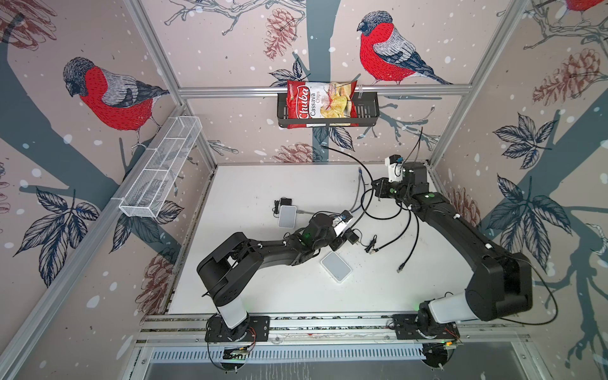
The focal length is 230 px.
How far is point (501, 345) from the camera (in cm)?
75.4
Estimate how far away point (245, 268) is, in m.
0.463
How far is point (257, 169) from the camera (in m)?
1.238
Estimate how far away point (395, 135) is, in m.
1.174
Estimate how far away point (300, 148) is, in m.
1.234
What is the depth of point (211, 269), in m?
0.479
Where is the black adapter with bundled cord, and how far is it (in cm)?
(283, 201), 105.1 cm
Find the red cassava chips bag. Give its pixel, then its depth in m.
(305, 99), 0.907 m
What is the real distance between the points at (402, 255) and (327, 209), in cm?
36.0
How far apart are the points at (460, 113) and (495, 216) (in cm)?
47.3
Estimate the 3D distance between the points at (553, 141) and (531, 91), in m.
0.173
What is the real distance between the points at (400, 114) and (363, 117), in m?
0.248
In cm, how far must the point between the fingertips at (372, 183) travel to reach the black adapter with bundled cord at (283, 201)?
40.9
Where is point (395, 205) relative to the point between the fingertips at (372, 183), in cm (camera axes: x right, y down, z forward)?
5.4, 7.6, -9.8
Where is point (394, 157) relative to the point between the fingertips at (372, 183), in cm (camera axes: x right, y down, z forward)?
4.6, -8.6, -10.0
